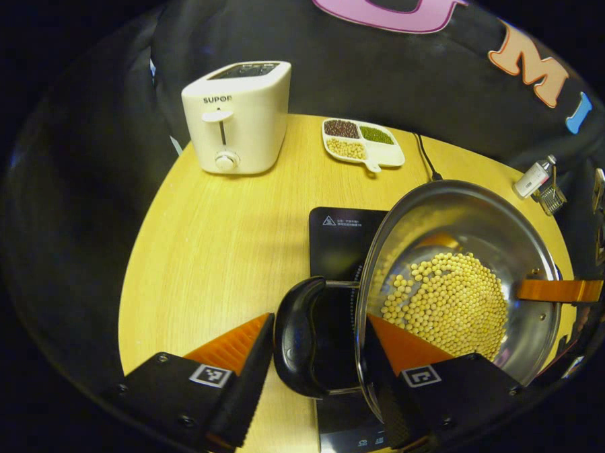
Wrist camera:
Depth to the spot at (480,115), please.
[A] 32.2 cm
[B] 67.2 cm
A
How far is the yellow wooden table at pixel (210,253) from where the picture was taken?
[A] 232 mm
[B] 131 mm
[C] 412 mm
A
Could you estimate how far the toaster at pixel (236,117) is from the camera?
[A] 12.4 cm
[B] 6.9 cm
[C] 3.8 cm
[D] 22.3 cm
D
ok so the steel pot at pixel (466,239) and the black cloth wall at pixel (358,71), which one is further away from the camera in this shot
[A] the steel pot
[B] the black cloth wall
B
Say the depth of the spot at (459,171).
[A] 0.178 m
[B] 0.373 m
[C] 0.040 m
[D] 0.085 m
B
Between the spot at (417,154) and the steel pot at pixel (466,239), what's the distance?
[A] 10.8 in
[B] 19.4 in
A
